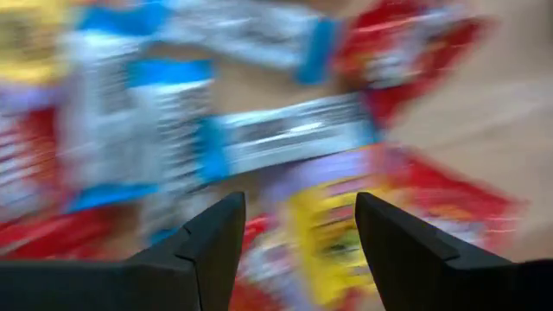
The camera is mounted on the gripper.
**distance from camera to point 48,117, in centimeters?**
12.1 cm or so.

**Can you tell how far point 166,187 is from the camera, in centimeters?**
Roughly 13.2 cm from the viewpoint.

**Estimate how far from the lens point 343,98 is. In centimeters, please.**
Its depth is about 14.4 cm.

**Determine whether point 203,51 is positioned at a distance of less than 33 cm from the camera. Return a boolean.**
True

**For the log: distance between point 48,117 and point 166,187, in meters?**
About 0.058 m apart.

